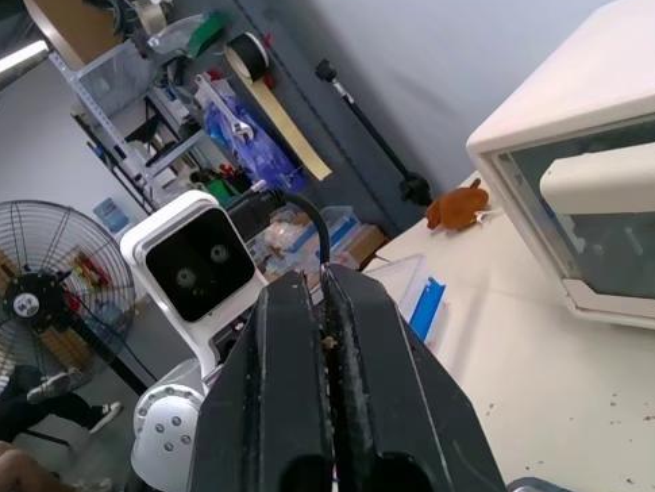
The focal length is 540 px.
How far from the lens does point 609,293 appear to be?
0.400 meters

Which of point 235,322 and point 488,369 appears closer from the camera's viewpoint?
point 235,322

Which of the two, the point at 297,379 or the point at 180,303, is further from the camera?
the point at 180,303

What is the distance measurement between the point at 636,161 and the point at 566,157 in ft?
0.164

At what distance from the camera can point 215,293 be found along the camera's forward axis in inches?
9.59

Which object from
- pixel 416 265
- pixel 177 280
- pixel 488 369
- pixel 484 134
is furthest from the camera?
pixel 416 265

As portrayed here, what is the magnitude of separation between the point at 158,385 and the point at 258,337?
0.254 meters

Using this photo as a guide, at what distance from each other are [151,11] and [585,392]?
1283 mm

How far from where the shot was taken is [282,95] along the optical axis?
4.014 feet

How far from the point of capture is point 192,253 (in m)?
0.236

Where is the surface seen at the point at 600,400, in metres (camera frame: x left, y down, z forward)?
(-0.190, 0.108, 0.386)

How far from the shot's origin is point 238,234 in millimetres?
246

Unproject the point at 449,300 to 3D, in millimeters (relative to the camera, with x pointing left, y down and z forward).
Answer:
(-138, 63, 627)

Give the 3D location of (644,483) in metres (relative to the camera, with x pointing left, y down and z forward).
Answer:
(-0.182, 0.136, 0.319)

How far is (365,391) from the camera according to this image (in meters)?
0.066

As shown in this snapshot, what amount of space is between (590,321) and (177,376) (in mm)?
340

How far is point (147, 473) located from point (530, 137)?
309 mm

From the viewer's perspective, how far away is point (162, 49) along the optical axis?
4.241ft

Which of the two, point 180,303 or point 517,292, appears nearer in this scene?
point 180,303

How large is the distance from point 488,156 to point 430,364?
13.70 inches

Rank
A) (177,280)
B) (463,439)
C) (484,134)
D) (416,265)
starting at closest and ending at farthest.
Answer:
1. (463,439)
2. (177,280)
3. (484,134)
4. (416,265)

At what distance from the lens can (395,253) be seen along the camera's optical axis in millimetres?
839

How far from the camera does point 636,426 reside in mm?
352
